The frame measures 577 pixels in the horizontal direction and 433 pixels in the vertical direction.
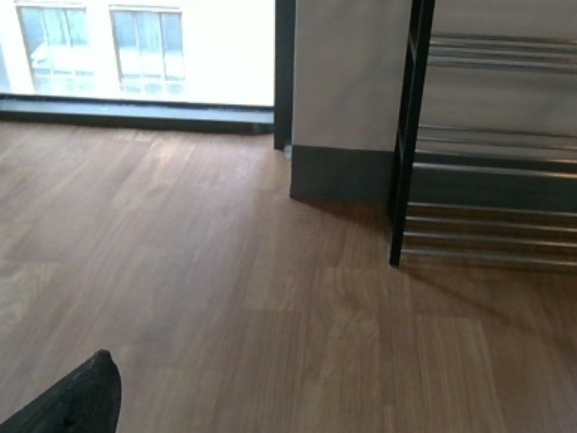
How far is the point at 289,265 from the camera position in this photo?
1000 millimetres

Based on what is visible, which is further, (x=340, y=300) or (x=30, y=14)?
(x=30, y=14)

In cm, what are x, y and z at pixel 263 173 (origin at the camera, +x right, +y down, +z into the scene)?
(-5.3, -9.3, 132.6)

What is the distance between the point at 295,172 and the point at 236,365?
519 millimetres

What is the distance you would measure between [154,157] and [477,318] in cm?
86.1

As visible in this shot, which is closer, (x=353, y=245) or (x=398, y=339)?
(x=398, y=339)

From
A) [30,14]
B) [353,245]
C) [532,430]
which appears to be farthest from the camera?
[30,14]

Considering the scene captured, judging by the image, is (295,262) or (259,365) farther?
(295,262)

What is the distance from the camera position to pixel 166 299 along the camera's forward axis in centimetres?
92.1

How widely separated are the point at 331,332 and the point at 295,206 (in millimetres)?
388

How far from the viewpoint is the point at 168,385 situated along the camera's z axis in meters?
0.763

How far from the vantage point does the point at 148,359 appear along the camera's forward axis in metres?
0.807

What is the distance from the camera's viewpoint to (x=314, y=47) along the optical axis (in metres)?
1.100

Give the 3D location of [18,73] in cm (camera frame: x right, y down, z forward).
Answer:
(-79.1, -41.7, 178.1)

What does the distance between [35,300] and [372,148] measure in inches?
26.10

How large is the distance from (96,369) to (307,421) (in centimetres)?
66.2

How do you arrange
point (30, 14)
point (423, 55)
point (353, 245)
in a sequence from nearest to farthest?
point (423, 55) < point (353, 245) < point (30, 14)

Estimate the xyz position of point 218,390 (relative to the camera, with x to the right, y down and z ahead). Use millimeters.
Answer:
(-89, 224, 755)

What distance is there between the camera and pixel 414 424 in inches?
27.78

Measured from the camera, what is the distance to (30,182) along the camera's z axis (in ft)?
4.287

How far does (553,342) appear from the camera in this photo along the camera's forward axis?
827 mm

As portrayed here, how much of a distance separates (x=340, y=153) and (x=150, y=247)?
0.410m

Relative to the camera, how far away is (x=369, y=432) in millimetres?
697
